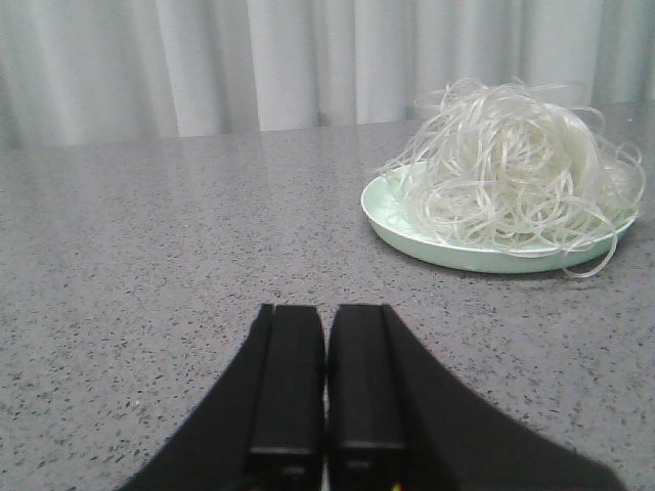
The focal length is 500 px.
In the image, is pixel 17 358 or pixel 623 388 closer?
pixel 623 388

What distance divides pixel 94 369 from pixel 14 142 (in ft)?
1.997

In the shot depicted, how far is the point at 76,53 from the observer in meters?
0.663

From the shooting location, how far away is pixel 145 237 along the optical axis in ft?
1.288

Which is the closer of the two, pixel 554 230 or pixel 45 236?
pixel 554 230

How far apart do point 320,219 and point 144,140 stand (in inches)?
16.25

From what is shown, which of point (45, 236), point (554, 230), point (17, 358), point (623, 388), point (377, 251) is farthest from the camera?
point (45, 236)

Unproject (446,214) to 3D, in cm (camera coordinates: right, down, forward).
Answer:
(7.8, -0.6, 32.9)

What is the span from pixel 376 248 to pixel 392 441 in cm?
27.0

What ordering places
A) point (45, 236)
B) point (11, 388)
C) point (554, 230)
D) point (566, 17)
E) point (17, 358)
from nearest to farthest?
1. point (11, 388)
2. point (17, 358)
3. point (554, 230)
4. point (45, 236)
5. point (566, 17)

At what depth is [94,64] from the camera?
2.214ft

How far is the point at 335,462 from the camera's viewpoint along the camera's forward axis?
0.250 feet

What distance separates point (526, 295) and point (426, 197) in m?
0.100

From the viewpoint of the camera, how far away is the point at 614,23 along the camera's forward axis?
664mm

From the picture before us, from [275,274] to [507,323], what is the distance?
14.2 cm

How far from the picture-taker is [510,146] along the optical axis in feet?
0.986

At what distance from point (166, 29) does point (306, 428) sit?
26.04 inches

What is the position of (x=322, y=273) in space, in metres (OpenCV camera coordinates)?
(-0.004, 0.032, 0.317)

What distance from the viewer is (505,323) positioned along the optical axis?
0.837 feet

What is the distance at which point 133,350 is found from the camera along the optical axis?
26.0 centimetres

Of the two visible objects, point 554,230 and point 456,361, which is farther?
point 554,230

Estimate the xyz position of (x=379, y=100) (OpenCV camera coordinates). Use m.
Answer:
(0.069, -0.166, 0.683)

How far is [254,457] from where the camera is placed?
71mm
